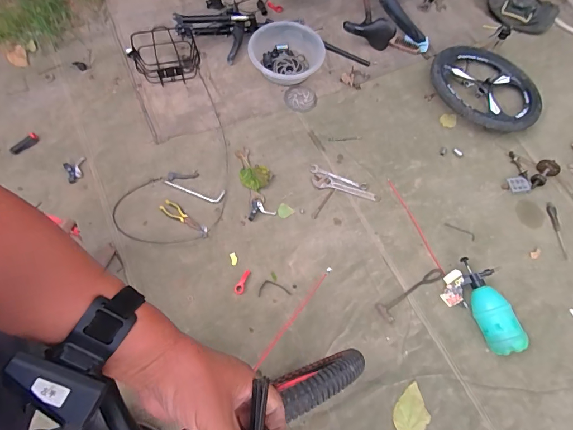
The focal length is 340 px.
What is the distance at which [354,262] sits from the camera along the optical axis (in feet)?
4.248

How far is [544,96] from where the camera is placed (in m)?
1.597

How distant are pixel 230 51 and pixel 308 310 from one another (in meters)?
1.244

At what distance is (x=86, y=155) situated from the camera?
4.495 feet

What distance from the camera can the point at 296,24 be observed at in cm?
160.6

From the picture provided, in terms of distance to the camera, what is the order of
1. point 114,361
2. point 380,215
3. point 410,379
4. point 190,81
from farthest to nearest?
1. point 190,81
2. point 380,215
3. point 410,379
4. point 114,361

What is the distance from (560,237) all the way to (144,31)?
1944mm

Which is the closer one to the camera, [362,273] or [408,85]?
[362,273]

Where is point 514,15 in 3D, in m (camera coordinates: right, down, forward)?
(1.143, -0.997, 1.708)

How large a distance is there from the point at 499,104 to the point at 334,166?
2.717 feet

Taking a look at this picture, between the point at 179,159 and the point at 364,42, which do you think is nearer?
the point at 179,159

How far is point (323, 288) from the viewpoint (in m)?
1.199

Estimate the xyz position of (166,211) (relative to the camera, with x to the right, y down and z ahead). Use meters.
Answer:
(-0.457, -0.012, 1.293)

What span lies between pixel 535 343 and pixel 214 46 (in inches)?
72.00

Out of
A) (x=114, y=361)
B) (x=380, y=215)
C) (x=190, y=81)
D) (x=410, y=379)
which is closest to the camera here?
(x=114, y=361)

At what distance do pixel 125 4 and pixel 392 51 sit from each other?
134.6cm

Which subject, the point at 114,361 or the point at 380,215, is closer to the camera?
the point at 114,361

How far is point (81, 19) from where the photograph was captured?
1.687 metres

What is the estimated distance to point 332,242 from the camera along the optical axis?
4.330ft

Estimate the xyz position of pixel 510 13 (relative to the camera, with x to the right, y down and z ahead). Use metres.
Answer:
(1.130, -1.020, 1.722)

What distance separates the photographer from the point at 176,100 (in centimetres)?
152.3

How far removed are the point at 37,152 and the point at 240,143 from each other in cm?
81.7

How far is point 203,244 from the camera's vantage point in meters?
1.266
